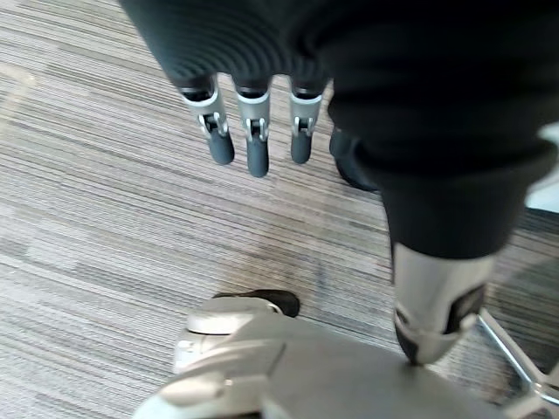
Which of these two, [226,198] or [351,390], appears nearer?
[351,390]

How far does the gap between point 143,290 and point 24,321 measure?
0.232m

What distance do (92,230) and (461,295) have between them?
2.220 feet

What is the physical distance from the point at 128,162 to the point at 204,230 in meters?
0.237

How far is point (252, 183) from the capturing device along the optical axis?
609mm

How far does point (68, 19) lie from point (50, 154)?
38.3 centimetres

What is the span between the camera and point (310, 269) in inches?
22.62

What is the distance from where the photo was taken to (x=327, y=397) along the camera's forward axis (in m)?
0.088

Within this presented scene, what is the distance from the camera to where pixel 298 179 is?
620 millimetres

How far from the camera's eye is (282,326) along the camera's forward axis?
0.182m

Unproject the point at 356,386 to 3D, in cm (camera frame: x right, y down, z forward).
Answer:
(2.5, 6.0, 9.3)

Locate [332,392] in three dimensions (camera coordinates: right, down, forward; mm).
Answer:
(15, 60, 90)

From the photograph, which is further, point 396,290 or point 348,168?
point 348,168

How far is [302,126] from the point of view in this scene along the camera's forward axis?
0.156 m

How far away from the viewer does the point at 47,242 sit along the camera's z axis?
55.0 cm

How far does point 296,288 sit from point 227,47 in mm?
534

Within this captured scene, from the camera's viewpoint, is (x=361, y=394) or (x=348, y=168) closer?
(x=361, y=394)

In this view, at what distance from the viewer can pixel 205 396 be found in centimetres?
10.4

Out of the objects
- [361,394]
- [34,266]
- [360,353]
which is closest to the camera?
[361,394]

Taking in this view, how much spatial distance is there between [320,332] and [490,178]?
5.10 inches

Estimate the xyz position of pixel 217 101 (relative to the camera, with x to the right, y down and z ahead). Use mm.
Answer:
(-31, -52, 117)

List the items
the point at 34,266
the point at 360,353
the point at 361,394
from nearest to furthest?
the point at 361,394 → the point at 360,353 → the point at 34,266

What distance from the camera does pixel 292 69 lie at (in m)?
0.071
